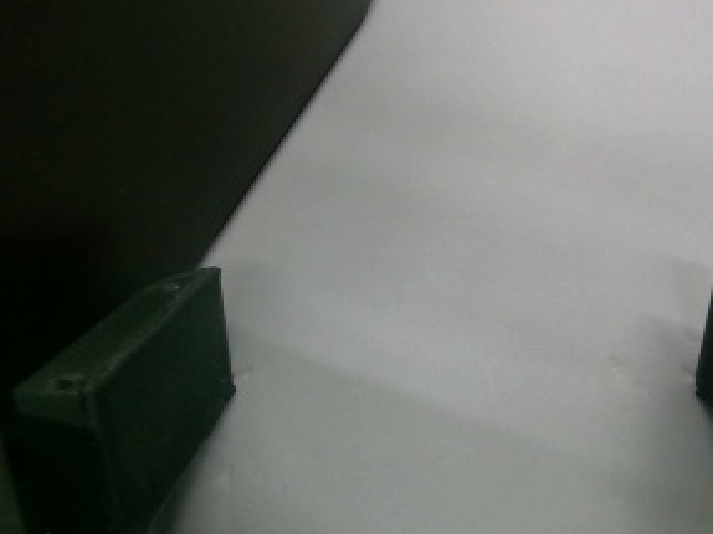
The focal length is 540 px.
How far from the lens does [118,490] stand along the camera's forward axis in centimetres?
7.0

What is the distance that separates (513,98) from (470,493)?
0.368 ft

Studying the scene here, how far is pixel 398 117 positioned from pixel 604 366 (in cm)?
9.2

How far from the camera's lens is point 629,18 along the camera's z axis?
0.17 meters

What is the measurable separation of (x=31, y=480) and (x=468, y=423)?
8.2 centimetres

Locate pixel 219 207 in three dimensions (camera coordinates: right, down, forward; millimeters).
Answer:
(-35, -16, 147)

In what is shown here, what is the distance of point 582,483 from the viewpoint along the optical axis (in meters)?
0.11

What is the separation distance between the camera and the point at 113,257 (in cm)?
12.2

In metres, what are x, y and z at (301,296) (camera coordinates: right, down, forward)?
(-0.013, 0.008, 0.140)

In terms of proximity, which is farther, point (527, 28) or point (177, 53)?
point (527, 28)

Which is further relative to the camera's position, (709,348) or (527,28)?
(527,28)

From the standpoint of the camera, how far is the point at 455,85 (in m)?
0.17

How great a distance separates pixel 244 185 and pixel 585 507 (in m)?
0.12

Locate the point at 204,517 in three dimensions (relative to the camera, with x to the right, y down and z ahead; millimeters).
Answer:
(-27, 46, 103)

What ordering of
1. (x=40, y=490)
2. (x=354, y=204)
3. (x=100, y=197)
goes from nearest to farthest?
(x=40, y=490), (x=100, y=197), (x=354, y=204)

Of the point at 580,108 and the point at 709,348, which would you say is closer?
the point at 709,348

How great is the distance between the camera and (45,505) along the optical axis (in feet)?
0.23

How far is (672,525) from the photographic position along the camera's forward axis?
0.10m

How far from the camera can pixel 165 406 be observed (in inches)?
3.19

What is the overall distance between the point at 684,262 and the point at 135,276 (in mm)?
133

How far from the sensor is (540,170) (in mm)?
147

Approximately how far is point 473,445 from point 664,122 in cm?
10.8

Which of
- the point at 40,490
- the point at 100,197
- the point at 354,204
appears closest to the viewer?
the point at 40,490
